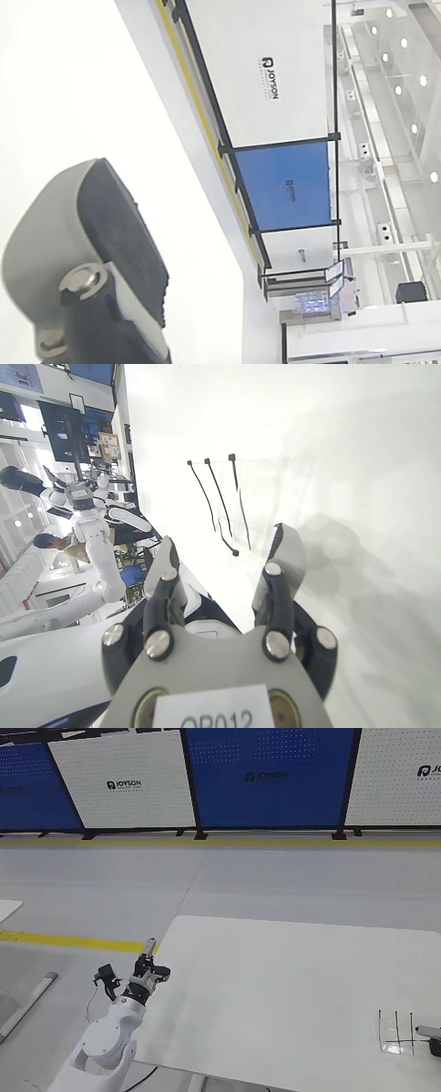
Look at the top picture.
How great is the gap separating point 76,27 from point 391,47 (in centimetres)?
767.6

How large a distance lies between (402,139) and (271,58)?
5372 mm

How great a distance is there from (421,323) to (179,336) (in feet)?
16.832

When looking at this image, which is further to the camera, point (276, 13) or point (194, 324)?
point (276, 13)

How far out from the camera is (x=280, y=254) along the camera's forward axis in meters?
4.045

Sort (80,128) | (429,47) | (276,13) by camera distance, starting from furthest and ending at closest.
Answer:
1. (429,47)
2. (276,13)
3. (80,128)

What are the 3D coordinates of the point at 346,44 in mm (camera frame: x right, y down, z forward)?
(2736, -3013, 7306)

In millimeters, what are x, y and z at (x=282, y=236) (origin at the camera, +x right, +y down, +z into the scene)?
(652, 567, 3748)

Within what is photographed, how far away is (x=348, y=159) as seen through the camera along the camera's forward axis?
6.753 m

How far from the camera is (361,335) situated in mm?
4737

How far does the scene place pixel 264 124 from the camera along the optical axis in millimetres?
2651

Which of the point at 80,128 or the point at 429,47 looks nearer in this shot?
the point at 80,128

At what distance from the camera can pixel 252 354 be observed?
3292mm

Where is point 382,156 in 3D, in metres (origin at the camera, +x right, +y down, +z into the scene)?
(3.173, -0.490, 6.573)

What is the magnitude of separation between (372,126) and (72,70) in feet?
23.851

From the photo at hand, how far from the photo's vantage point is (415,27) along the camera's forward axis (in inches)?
225.41

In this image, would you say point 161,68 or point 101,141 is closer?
point 101,141

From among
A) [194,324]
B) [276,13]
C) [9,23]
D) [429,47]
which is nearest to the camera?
[9,23]

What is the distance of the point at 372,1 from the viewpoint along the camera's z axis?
18.009ft

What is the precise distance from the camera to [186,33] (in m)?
2.257

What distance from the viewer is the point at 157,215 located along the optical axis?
1.696 ft

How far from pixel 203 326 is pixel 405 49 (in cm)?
707.9

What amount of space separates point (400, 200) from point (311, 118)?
4545mm
